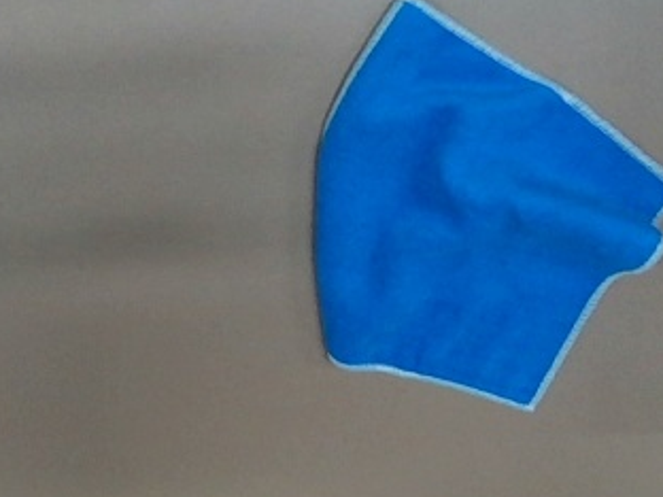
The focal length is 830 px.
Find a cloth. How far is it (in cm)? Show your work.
Position in the image: (472, 221)
Endpoints: (375, 367), (554, 86)
Apparent span = √((554 - 375)² + (367 - 86)²) = 333 px
Physical span ≈ 22.1 cm
Depth = focal length × physical span / apparent span = 830 × 22.1 / 333 = 55.1 cm
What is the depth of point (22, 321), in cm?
58.2
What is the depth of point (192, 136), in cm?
53.3
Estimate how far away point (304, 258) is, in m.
0.556
